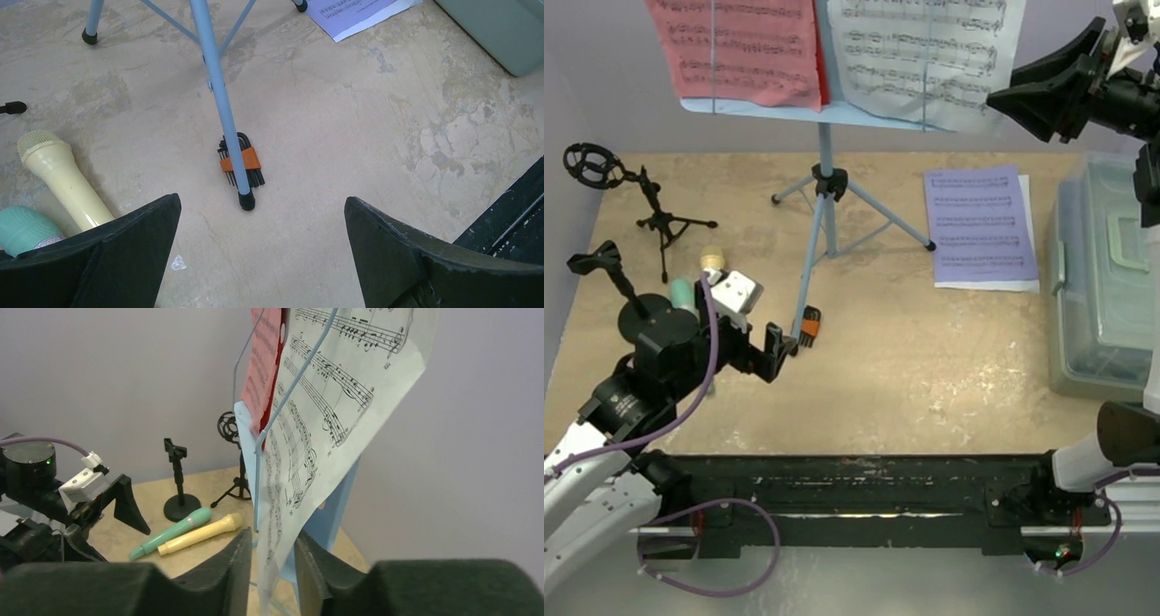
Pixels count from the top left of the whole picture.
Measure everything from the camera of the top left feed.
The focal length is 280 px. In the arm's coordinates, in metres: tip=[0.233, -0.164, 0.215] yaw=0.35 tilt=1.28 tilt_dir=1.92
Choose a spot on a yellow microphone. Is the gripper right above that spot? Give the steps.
Yellow microphone: at (61, 180)
Going straight down, the gripper lands at: (263, 247)
Offset right in the image: about -0.234 m
Offset up in the image: about 0.065 m
Image right, in the arm's axes = (cos(yaw), sin(yaw)) = (cos(0.35), sin(0.35)) = (0.939, 0.343)
Image up, in the arm's axes = (-sin(yaw), cos(yaw)) = (-0.343, 0.939)
Move = offset right * image right + offset up * image up = -0.234 * (0.939, 0.343) + 0.065 * (-0.343, 0.939) = (-0.242, -0.019) m
Goal = tip + move = (0.233, -0.164) + (-0.242, -0.019) = (-0.009, -0.183) m
Distance to move = sqrt((-0.242)^2 + (-0.019)^2) = 0.243 m
Lined up (within 0.02 m)? 0.243 >= 0.02, so no
